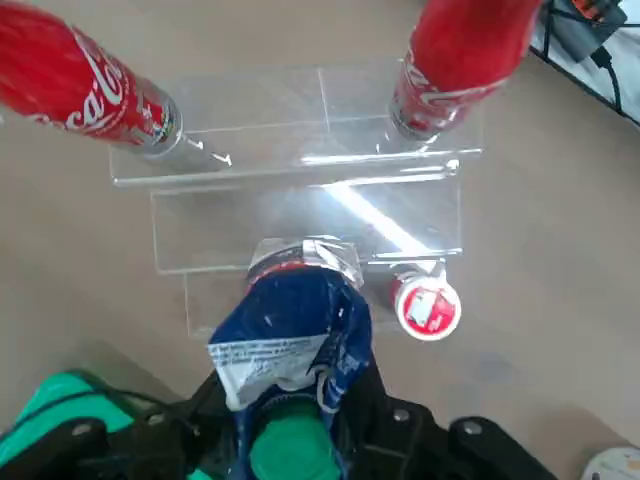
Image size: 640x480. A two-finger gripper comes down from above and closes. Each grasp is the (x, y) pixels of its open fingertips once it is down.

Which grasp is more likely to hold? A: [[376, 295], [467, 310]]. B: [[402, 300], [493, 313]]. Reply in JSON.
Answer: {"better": "A", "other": "finger_hits_object"}

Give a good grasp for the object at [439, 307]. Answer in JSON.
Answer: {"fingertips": [[391, 328], [452, 274]]}

